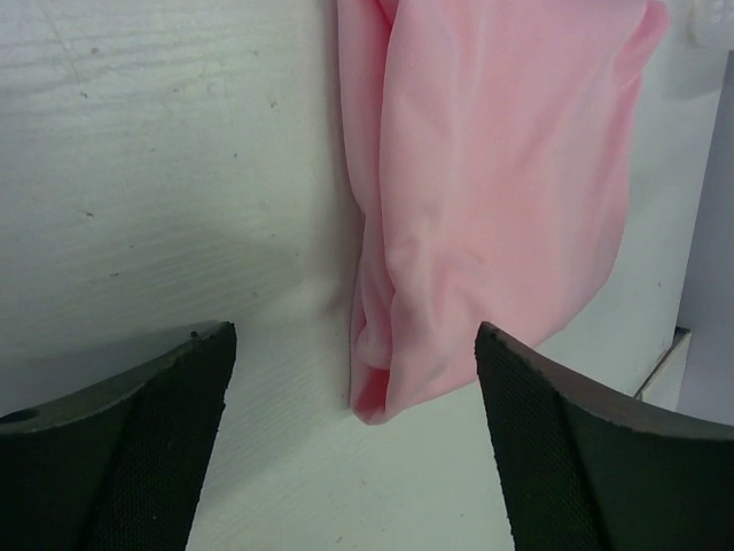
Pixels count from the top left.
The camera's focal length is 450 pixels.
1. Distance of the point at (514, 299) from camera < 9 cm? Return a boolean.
False
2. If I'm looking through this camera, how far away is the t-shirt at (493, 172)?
19.2 cm.
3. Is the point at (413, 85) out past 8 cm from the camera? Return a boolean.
True
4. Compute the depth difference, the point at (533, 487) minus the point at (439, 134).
-6.4 cm.
